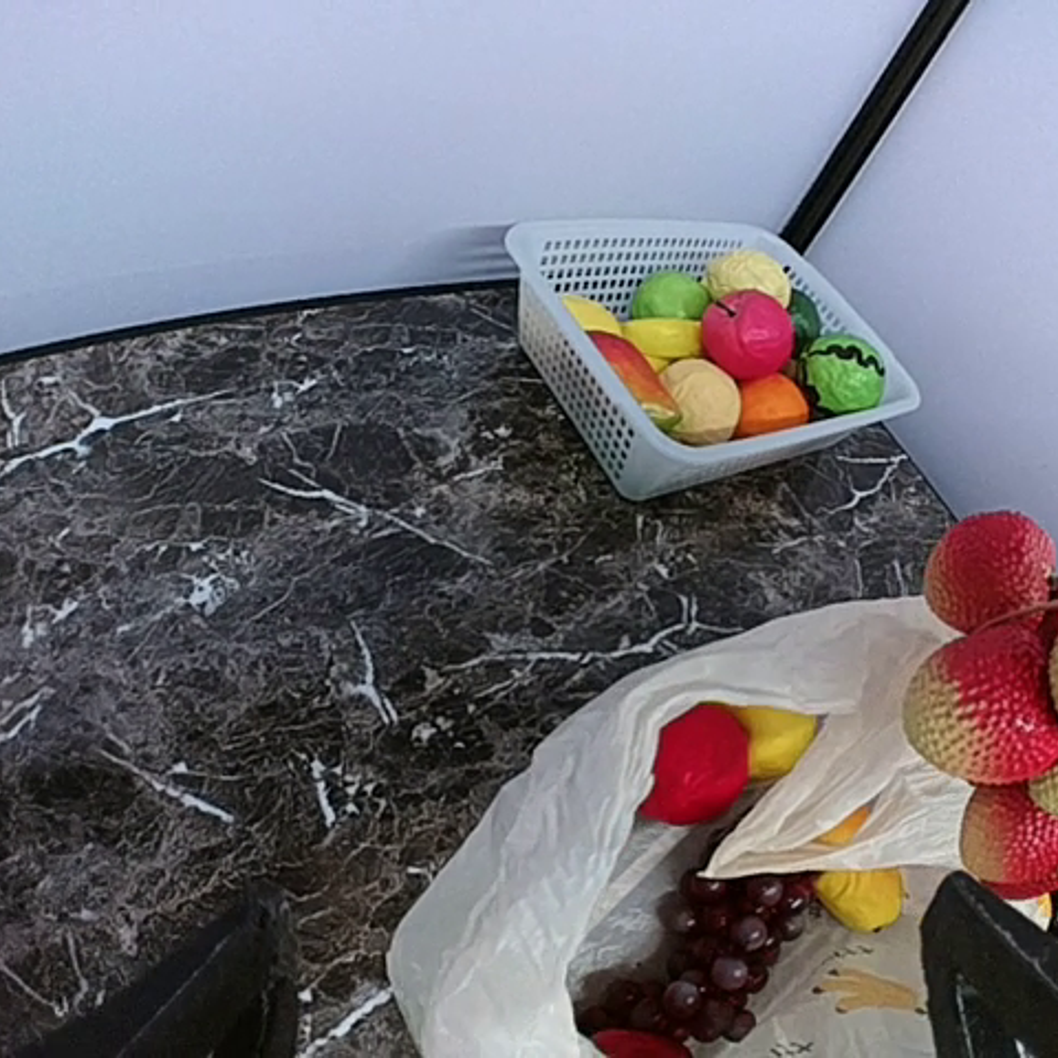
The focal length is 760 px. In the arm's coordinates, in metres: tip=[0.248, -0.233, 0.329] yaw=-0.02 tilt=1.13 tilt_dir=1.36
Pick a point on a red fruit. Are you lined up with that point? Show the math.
Red fruit: pixel (979, 717)
Spot straight below the gripper: (377, 1004)
Error right in the picture ≈ 0.086 m
Error up in the picture ≈ 0.043 m
Picture right, in the arm's axes = (cos(yaw), sin(yaw)) = (cos(-0.02), sin(-0.02)) = (1.000, -0.020)
Picture up, in the arm's axes = (-sin(yaw), cos(yaw)) = (0.020, 1.000)
Move = error right · picture right + error up · picture up = 0.086 · (1.000, -0.020) + 0.043 · (0.020, 1.000) = (0.087, 0.041) m
Target = tip + move = (0.248, -0.233) + (0.087, 0.041) = (0.335, -0.192) m
Length of the move = √(0.087² + 0.041²) = 0.096 m
Lined up (within 0.02 m)? 0.096 ≥ 0.02, so no
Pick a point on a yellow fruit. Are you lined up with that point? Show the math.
Yellow fruit: pixel (862, 898)
Spot straight below the gripper: (377, 1004)
Error right in the picture ≈ 0.269 m
Error up in the picture ≈ 0.061 m
Picture right, in the arm's axes = (cos(yaw), sin(yaw)) = (cos(-0.02), sin(-0.02)) = (1.000, -0.020)
Picture up, in the arm's axes = (-sin(yaw), cos(yaw)) = (0.020, 1.000)
Move = error right · picture right + error up · picture up = 0.269 · (1.000, -0.020) + 0.061 · (0.020, 1.000) = (0.270, 0.056) m
Target = tip + move = (0.248, -0.233) + (0.270, 0.056) = (0.518, -0.177) m
Length of the move = √(0.270² + 0.056²) = 0.276 m
Lined up (within 0.02 m)? 0.276 ≥ 0.02, so no
